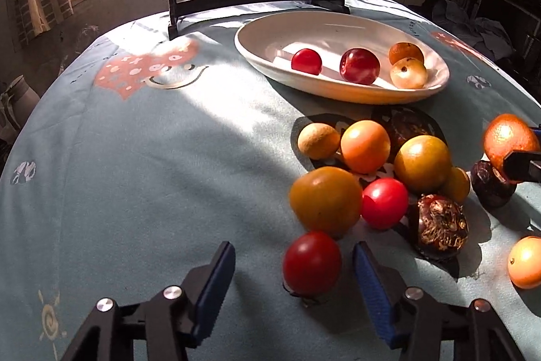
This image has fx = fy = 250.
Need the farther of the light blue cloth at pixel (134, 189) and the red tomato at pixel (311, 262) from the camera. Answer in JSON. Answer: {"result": "light blue cloth"}
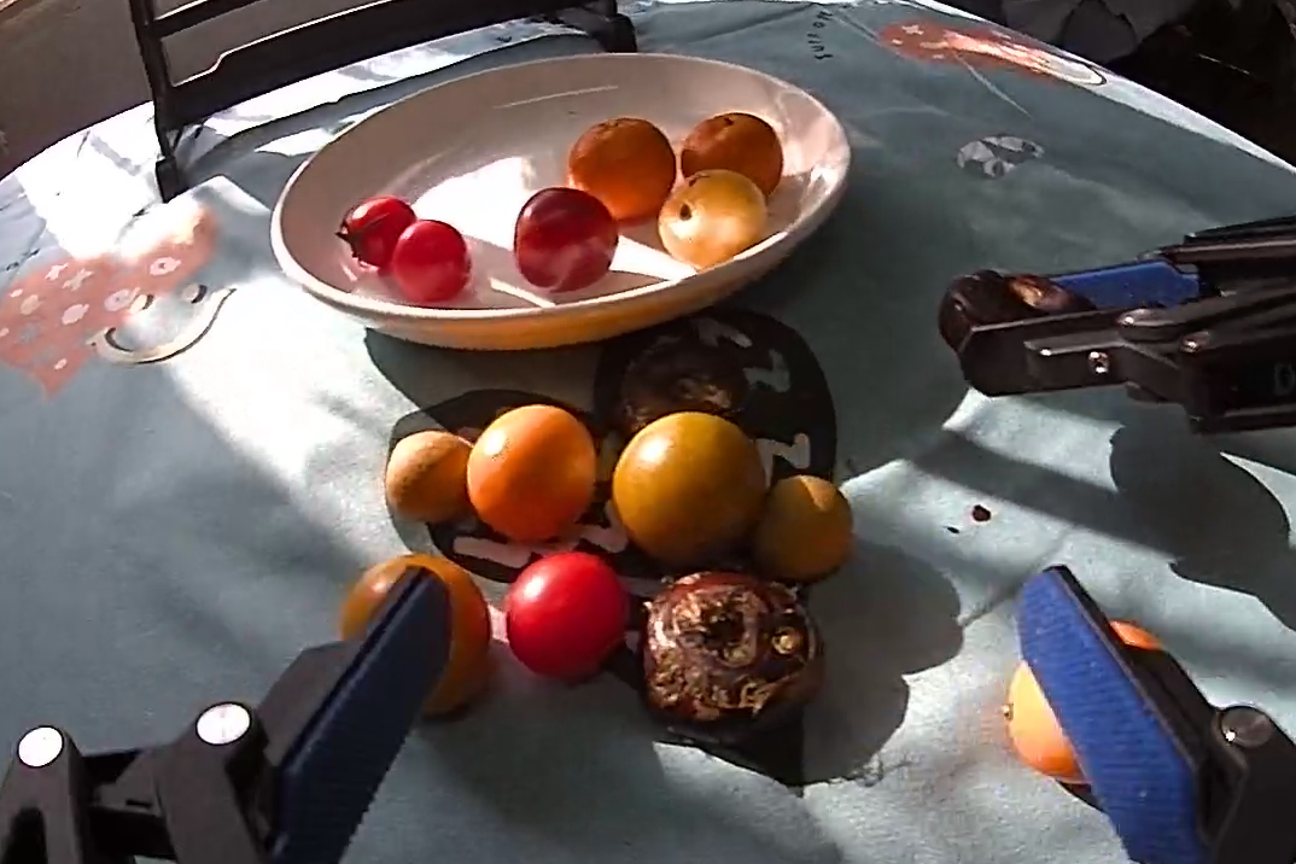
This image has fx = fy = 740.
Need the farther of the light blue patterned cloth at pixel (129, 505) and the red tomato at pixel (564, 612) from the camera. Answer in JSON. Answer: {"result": "light blue patterned cloth"}
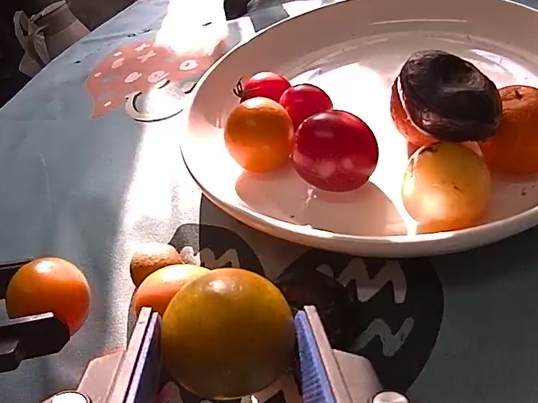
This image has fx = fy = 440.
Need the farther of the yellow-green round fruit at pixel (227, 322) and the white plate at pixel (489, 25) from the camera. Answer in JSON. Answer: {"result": "white plate"}
